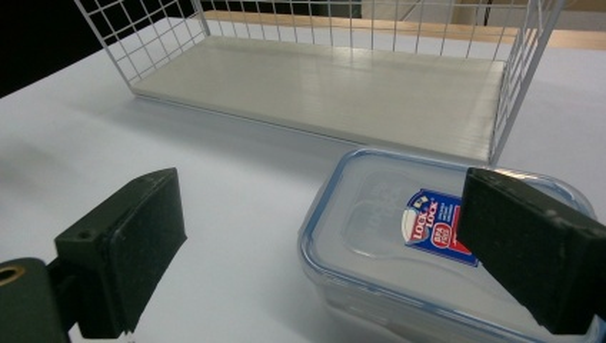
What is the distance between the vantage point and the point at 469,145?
22.6 cm

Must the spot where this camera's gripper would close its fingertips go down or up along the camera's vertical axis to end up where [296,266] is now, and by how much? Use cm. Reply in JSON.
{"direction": "down", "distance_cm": 5.1}

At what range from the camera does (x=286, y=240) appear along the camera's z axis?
21.0 centimetres

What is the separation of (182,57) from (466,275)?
0.45 m

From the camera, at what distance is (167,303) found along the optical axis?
19.1cm

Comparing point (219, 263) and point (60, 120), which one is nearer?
point (219, 263)

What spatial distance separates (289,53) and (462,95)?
0.22m

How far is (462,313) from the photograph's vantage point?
12.2 centimetres

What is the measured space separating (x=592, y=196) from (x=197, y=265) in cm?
25.7

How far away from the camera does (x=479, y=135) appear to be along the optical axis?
0.762ft

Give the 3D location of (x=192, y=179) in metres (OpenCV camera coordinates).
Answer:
(-0.096, 0.006, 0.272)

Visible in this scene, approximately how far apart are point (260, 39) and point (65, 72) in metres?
0.35

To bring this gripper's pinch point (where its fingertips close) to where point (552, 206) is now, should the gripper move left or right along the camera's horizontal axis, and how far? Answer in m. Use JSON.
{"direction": "right", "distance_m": 0.048}

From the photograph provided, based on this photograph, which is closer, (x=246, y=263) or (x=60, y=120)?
(x=246, y=263)

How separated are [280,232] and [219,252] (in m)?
0.04

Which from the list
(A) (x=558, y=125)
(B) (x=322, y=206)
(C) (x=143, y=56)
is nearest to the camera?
(B) (x=322, y=206)

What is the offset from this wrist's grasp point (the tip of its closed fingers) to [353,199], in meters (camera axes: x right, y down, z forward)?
(0.019, 0.006, 0.056)

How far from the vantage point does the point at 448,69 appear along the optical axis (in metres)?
0.31

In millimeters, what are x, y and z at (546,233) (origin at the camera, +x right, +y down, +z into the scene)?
(53, 13, 67)

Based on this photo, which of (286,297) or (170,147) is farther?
(170,147)

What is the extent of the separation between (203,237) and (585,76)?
1.196 feet

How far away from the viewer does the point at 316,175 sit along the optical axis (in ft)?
0.82

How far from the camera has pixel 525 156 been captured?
22.7 centimetres

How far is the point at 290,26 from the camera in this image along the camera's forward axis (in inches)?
19.40

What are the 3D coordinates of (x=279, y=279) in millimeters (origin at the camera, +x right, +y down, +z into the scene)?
(-14, 66, 191)

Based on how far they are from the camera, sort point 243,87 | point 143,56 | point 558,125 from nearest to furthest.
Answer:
point 558,125 → point 243,87 → point 143,56

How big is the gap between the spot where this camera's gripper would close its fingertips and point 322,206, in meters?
0.06
